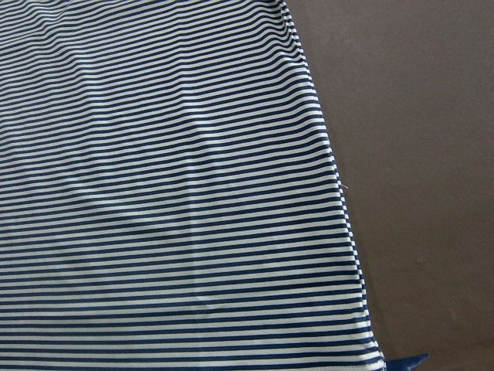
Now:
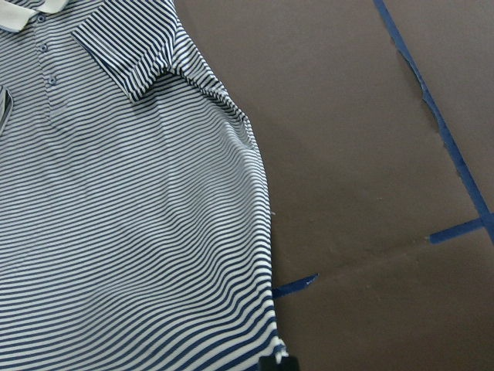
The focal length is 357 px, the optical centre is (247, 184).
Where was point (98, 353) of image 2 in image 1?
out of view
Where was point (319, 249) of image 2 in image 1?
[431, 311]
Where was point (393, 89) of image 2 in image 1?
out of view
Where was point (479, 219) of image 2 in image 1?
out of view
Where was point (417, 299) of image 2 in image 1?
out of view
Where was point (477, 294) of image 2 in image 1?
out of view
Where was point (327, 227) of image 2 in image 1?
[447, 276]
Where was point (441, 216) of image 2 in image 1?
out of view
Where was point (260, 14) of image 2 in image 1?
out of view
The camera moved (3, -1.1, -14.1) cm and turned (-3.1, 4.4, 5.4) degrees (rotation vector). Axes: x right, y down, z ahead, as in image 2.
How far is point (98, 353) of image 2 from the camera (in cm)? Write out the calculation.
In image 1: out of view, so can't triangulate
Depth by eye ≈ 30.2 cm
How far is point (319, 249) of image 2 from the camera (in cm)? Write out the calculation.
In image 1: (431, 311)
Lens distortion: small
With the camera's turn undone = (431, 311) rotated by (3.1, -4.4, -5.4) degrees = (405, 270)
Shift in x = 405 - 319 = 86 px
Pixels from centre = 405 - 247 = 158 px
Depth = (focal length × move right - pixels from centre × move ahead) / shift = (357 × 3 - 158 × (-14.1)) / 86 = (1071 - (-2227.8)) / 86 = 3298.8 / 86 = 38.4 cm
